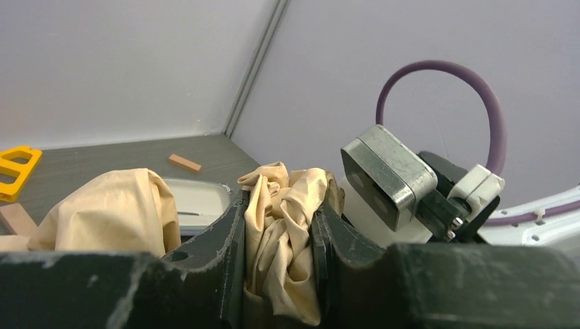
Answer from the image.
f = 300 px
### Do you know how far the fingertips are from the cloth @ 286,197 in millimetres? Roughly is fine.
My estimate: 44 millimetres.

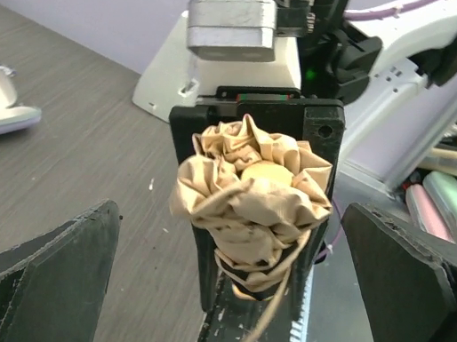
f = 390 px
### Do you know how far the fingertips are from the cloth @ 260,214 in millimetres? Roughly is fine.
My estimate: 10 millimetres.

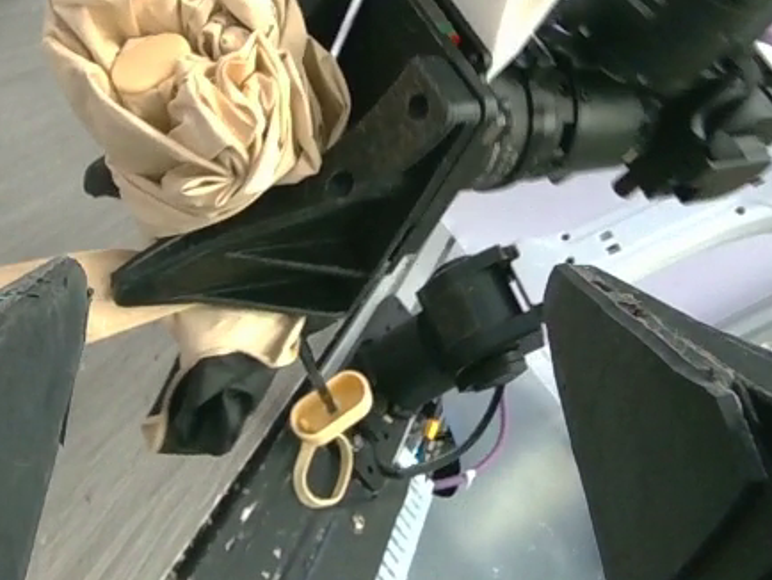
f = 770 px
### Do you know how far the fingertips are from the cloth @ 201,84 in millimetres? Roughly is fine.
My estimate: 68 millimetres.

